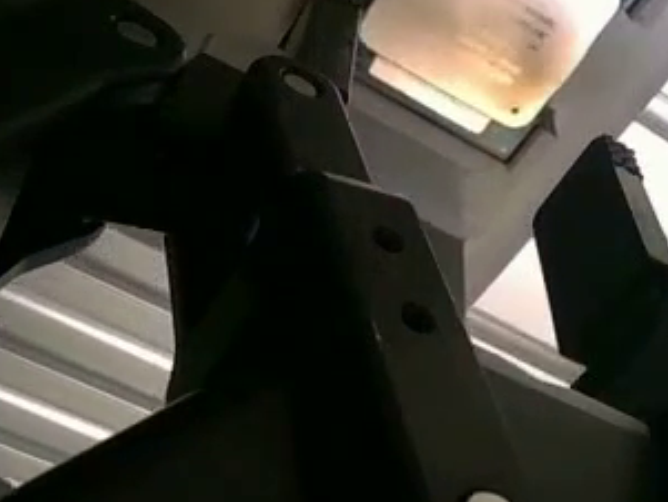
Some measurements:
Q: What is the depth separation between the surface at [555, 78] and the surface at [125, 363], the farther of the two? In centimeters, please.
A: 9.4
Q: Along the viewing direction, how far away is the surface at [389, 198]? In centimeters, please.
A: 9.5
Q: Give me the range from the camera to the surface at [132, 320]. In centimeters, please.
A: 25.7
